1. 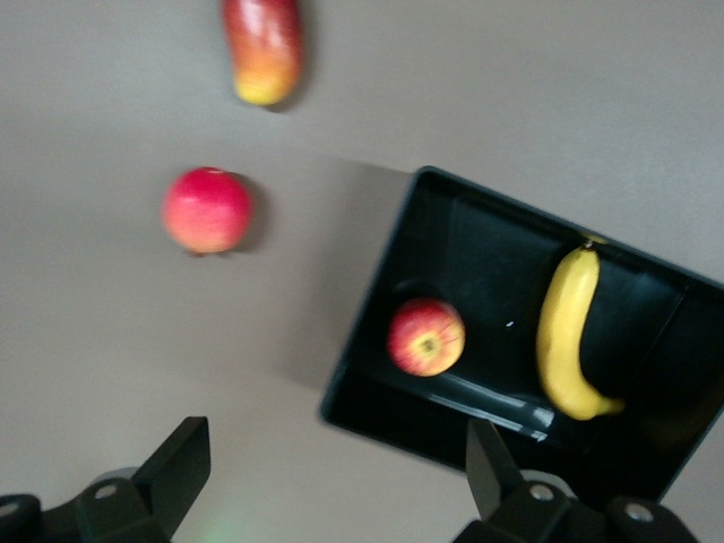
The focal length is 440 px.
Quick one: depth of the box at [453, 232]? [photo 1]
443 millimeters
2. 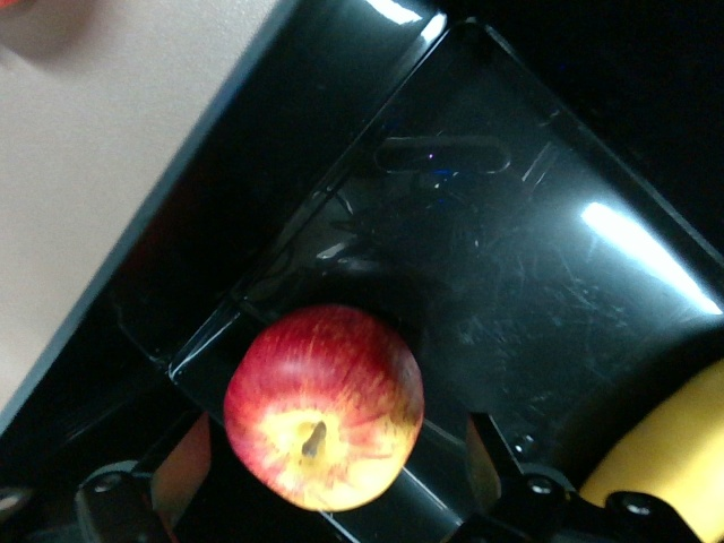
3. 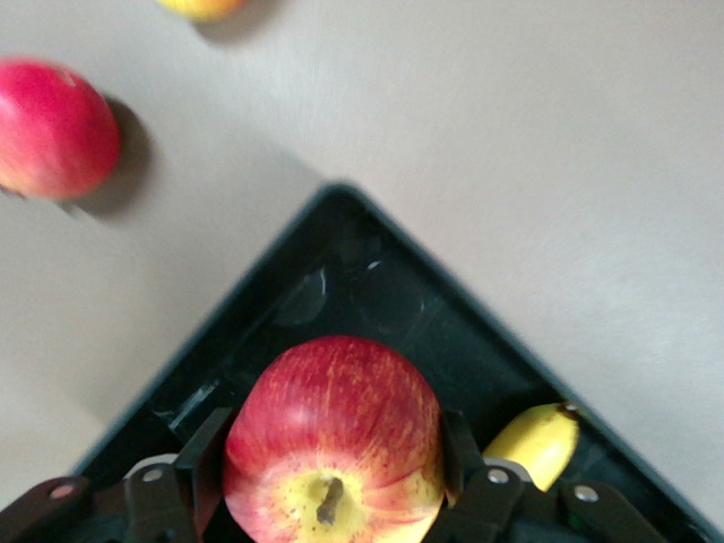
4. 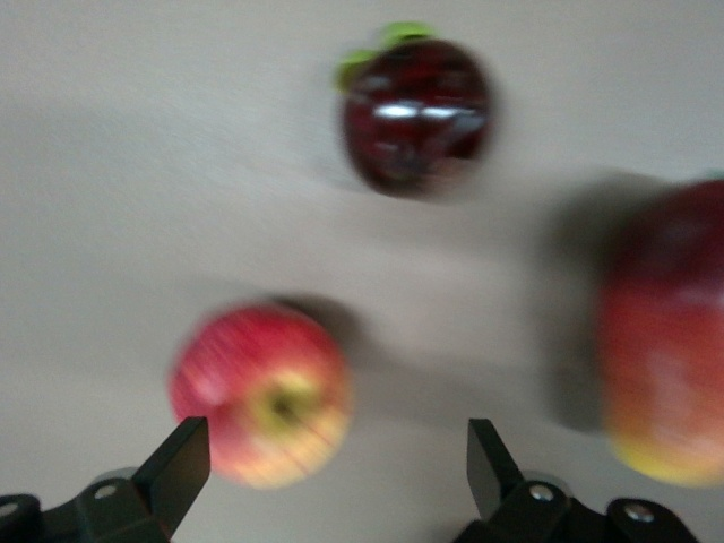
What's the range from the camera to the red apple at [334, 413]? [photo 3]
124 millimeters
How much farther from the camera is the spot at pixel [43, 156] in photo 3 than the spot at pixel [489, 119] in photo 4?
82 millimeters
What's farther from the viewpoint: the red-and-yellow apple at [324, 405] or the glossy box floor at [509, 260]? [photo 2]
the glossy box floor
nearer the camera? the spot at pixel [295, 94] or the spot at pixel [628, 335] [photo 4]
the spot at pixel [628, 335]
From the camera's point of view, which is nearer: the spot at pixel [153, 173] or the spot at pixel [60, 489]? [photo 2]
the spot at pixel [60, 489]
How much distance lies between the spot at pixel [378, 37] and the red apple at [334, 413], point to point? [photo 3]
236 millimeters
